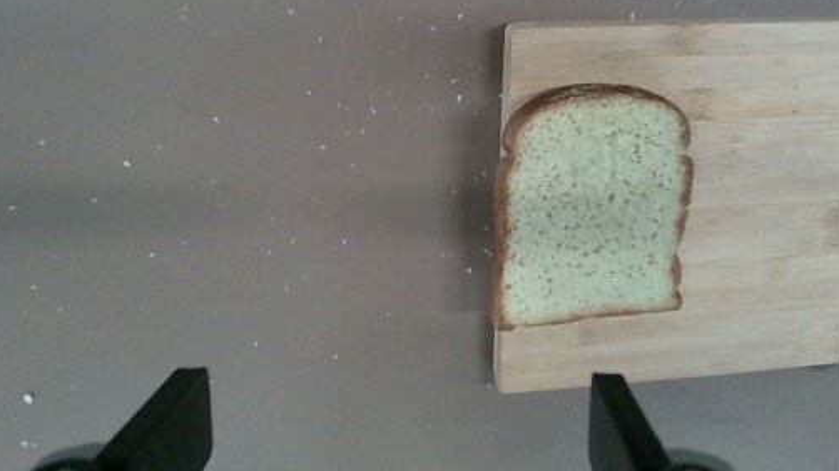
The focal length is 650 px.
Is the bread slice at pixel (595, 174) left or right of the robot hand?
right
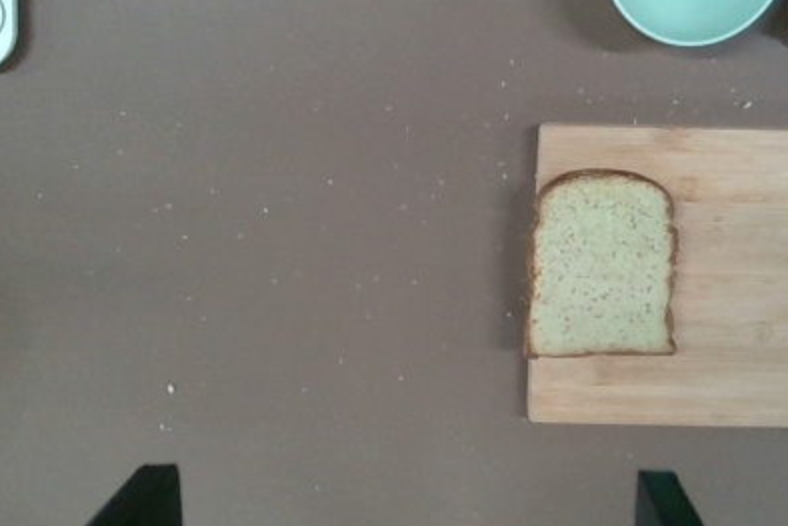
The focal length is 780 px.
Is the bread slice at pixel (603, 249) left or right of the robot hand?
right
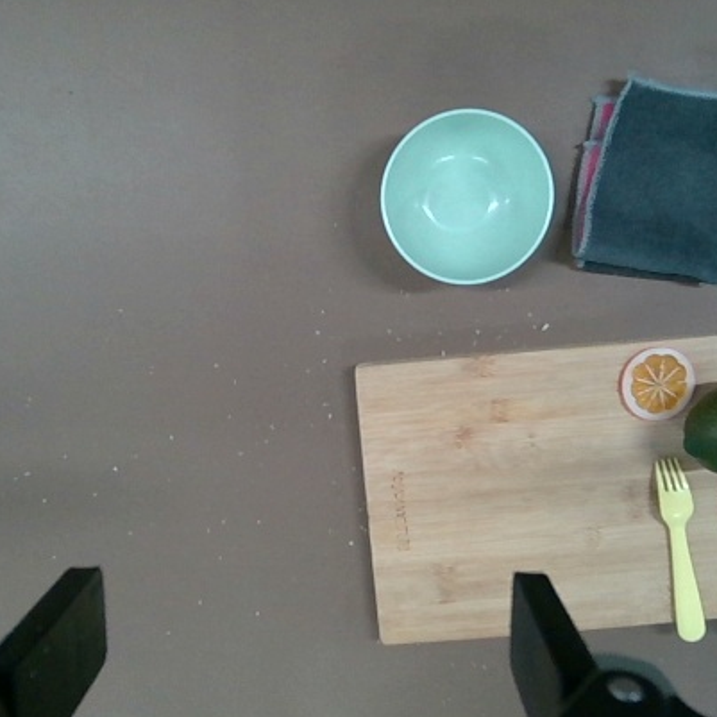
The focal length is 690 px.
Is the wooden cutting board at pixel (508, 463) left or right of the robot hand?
right
